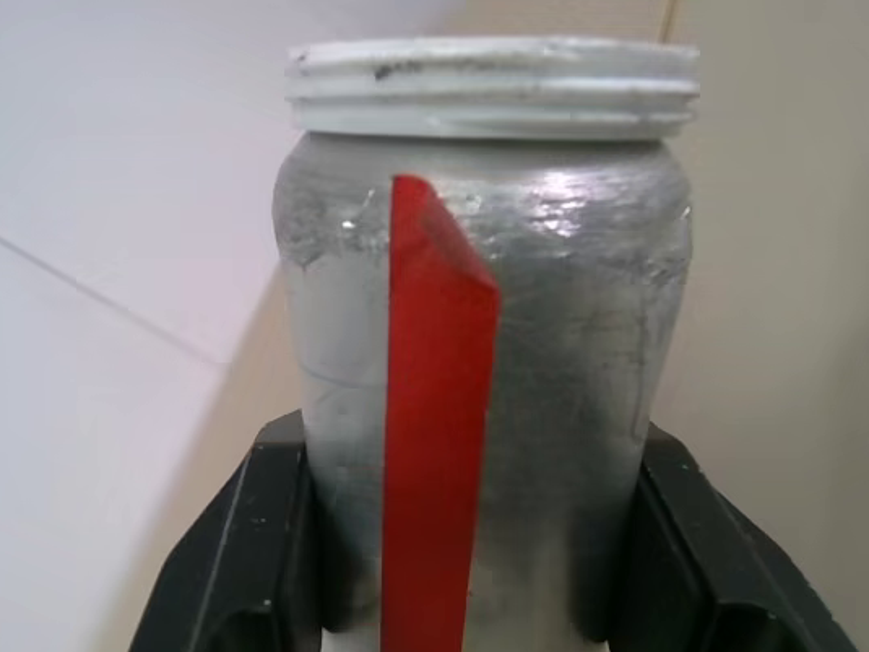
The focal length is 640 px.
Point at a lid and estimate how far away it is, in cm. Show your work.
Location: (465, 86)
Edges: (288, 88), (697, 88)
Size in pixels = 697 - 288 = 409 px
Actual size: about 3.8 cm
Depth = focal length * actual size / size in pixels = 640 * 3.8 / 409 = 5.9 cm
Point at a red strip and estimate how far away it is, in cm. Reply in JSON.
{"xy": [444, 299], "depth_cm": 5.7}
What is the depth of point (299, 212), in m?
0.063
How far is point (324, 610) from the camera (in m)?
0.078
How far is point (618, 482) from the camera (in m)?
0.067
